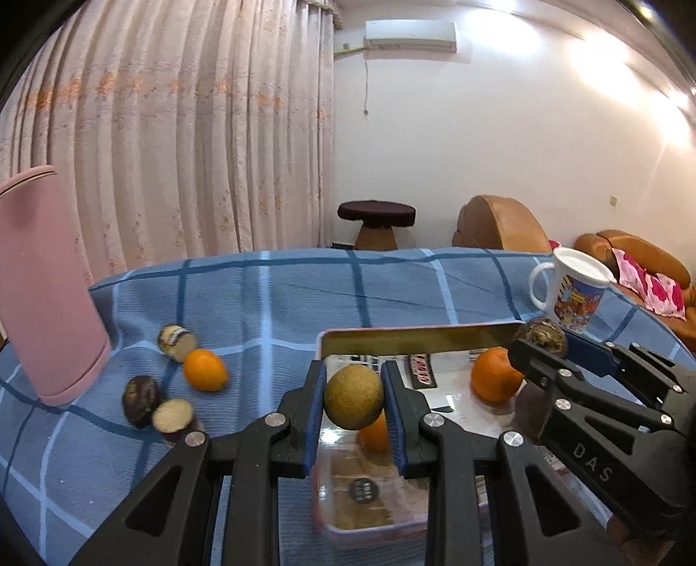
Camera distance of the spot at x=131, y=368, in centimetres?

19.7

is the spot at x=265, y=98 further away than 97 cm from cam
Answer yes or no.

Yes

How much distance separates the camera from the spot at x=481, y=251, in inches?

14.1

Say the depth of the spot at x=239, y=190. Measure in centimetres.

126.5

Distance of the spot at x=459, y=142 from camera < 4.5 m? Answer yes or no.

Yes

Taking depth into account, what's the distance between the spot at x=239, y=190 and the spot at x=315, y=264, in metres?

1.241

